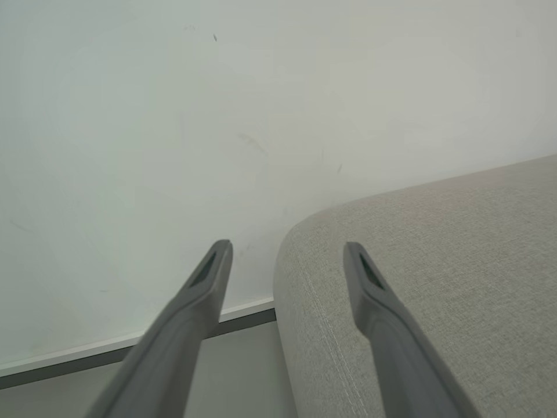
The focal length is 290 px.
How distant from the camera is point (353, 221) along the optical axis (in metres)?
0.373

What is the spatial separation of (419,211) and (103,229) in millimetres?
535

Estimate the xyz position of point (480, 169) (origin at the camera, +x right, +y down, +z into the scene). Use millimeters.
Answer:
(455, -91, 617)

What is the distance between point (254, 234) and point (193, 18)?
37.5 cm

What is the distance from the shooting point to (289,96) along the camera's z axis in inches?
19.50

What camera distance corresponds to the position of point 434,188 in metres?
0.395

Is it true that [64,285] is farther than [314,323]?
Yes

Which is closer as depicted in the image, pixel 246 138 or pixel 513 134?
pixel 246 138

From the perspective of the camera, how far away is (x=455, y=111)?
55.4 cm

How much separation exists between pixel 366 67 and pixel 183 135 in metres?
0.337

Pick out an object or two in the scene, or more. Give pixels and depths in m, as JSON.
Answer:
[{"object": "wall", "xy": [154, 116], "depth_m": 0.471}]

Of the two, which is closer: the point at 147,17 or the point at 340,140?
the point at 147,17

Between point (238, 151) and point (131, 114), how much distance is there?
17.5 centimetres

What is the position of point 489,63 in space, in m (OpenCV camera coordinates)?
(0.401, -0.279, 0.525)

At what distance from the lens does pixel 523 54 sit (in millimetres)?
527

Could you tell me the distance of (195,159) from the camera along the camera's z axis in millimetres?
509

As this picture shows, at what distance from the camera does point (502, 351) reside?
177mm

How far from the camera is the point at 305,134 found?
527 mm
